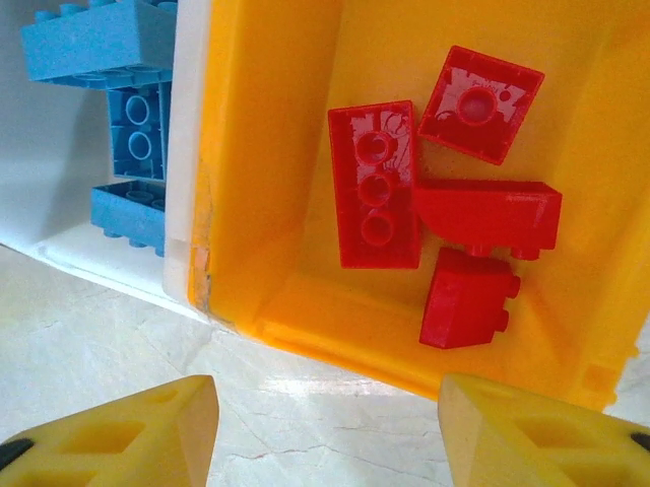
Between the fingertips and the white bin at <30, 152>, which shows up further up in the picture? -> the white bin at <30, 152>
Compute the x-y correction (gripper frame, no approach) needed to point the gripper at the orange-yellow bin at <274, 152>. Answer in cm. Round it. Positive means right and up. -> [-2, 4]
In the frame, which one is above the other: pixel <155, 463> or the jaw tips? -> the jaw tips
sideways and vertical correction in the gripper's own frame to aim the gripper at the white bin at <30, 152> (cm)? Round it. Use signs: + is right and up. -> [-14, 3]
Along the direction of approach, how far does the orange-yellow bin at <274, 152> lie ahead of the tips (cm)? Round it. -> 7
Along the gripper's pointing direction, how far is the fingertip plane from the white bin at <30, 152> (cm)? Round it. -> 11
